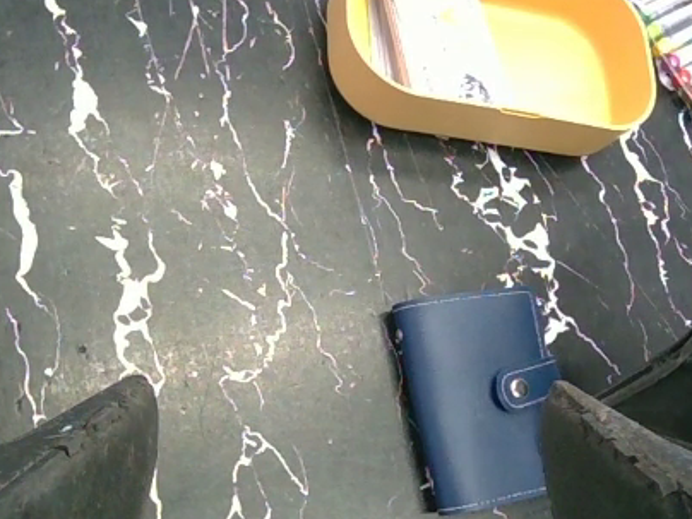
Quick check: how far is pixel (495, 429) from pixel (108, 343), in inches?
7.2 in

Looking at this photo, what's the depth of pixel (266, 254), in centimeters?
36.3 cm

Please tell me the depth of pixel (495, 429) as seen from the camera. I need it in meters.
0.351 m

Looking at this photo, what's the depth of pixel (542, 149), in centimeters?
43.1 cm

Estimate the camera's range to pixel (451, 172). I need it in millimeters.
415 mm

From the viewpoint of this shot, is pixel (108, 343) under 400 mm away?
yes

